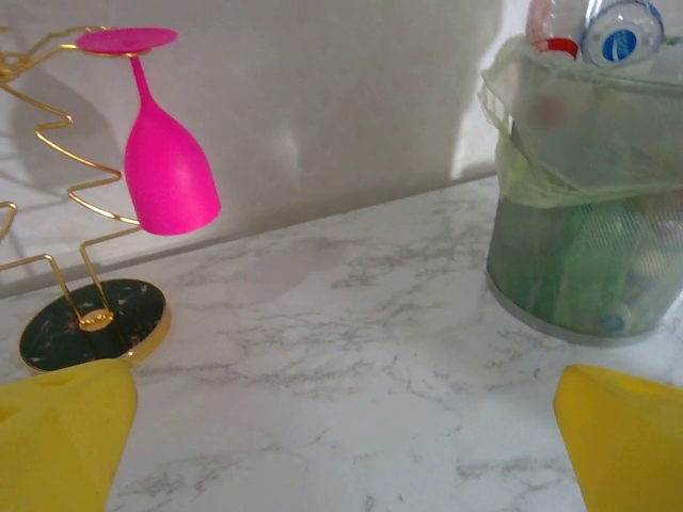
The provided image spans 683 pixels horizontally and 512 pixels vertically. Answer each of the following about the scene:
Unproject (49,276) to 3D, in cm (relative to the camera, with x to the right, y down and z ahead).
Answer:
(-39.9, 3.1, 56.8)

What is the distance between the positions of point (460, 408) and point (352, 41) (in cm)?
49.9

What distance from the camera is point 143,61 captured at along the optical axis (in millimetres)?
489

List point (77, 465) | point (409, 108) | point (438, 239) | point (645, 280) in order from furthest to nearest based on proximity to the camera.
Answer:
point (409, 108), point (438, 239), point (645, 280), point (77, 465)

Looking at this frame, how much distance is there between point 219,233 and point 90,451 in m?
0.598

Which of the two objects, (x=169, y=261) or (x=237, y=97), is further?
(x=169, y=261)

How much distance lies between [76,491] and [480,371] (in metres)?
0.421

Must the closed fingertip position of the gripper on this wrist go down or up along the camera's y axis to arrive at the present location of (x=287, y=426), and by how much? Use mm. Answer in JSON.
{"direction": "down", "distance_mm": 131}

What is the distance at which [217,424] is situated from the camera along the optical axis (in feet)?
1.285

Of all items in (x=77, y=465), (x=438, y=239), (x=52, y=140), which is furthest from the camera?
(x=438, y=239)

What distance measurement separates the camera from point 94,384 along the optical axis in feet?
0.268

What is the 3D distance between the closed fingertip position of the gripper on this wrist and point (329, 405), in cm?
33.5

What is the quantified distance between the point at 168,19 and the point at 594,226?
1.678 feet

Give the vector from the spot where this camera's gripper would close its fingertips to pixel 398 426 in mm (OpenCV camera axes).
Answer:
(54, 131, 295)

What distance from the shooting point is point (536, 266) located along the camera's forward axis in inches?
18.00

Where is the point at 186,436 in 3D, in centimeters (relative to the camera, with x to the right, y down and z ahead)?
(-14.2, 16.8, 38.2)

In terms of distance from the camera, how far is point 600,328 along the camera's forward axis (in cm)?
44.5

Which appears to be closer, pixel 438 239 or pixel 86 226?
pixel 86 226

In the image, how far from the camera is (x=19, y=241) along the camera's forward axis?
534 mm

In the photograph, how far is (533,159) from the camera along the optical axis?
401 millimetres

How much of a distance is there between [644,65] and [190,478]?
523 millimetres

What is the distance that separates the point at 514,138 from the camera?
42.0 centimetres

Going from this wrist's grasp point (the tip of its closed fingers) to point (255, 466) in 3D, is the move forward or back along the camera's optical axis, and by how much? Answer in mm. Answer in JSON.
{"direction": "forward", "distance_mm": 264}

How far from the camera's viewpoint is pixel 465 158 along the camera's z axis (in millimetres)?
815

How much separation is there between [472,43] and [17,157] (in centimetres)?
66.9

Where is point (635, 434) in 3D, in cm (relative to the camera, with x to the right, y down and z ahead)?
(5.0, 3.1, 7.1)

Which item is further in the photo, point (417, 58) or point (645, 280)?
point (417, 58)
